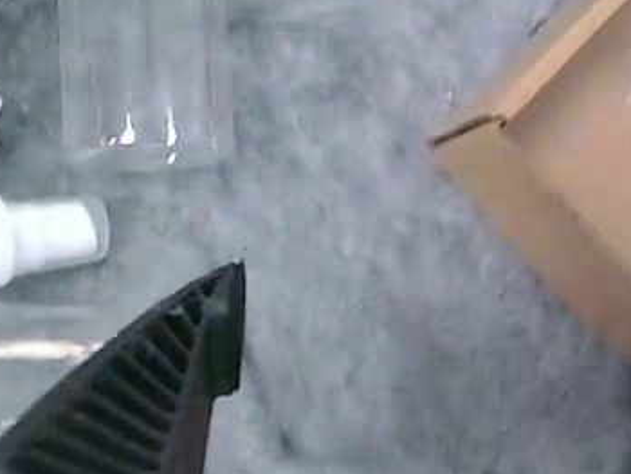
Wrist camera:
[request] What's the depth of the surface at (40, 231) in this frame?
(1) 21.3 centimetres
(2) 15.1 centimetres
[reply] 1
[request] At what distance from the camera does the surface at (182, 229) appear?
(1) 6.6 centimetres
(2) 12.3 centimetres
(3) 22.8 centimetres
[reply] 3
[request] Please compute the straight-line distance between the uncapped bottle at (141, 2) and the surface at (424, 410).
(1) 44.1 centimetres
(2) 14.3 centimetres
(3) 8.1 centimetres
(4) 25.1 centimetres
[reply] 2
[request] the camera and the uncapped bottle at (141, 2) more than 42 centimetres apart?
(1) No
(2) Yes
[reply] 1
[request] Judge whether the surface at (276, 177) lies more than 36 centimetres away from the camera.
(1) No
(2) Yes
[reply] 1
